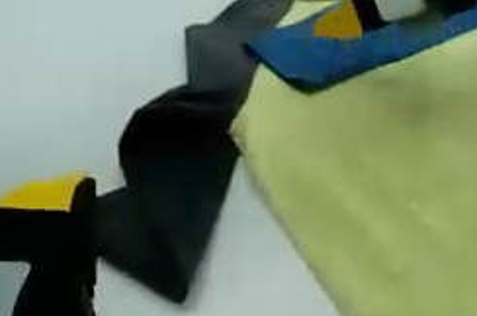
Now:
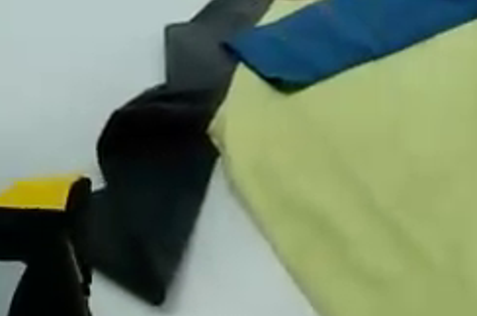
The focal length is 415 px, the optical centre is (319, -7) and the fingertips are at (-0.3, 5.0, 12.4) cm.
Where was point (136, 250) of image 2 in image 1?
[159, 245]
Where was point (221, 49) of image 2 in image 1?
[242, 50]
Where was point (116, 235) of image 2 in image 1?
[139, 231]
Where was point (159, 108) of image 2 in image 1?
[181, 107]
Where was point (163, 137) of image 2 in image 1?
[185, 135]
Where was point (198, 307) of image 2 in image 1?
[219, 303]
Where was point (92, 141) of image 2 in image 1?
[114, 139]
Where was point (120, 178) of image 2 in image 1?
[142, 176]
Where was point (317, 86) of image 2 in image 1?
[337, 87]
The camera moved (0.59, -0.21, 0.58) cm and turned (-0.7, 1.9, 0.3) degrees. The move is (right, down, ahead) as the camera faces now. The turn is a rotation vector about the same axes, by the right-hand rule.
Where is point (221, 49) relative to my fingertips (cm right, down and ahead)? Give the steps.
Same point in image 1: (242, 50)
Lens distortion: small
Without the rotation = (242, 50) rotated by (0.7, -1.9, -0.3) degrees = (228, 46)
Parallax in x = 228 - 221 = 7 px, too small to triangulate
Estimated depth: about 35.1 cm
Right of the camera: about -8.5 cm
Down from the camera: about 4.9 cm
Offset = (right, down, depth) - fingertips = (-8.5, 4.9, 35.1) - (-0.3, 5.0, 12.4) = (-8.2, -0.1, 22.7) cm
Between the fingers? no
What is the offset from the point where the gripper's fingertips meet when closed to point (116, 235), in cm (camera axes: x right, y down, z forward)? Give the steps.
Same point in image 1: (139, 231)
Lens distortion: too large to triangulate
Estimated depth: about 19.4 cm
Right of the camera: about -12.1 cm
Down from the camera: about 14.4 cm
Offset = (right, down, depth) - fingertips = (-12.1, 14.4, 19.4) - (-0.3, 5.0, 12.4) = (-11.8, 9.4, 7.0) cm
Between the fingers? no
